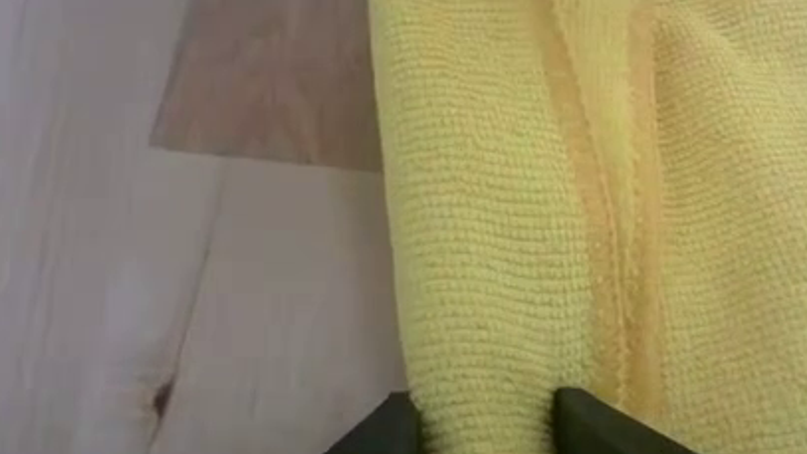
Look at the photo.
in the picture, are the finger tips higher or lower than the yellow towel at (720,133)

In the picture, the finger tips appear lower than the yellow towel at (720,133).

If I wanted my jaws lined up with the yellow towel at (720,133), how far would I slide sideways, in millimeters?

Around 43 mm to the right.

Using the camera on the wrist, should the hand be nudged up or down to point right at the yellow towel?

Move up in the image.

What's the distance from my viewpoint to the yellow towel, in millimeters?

115 mm from the camera.

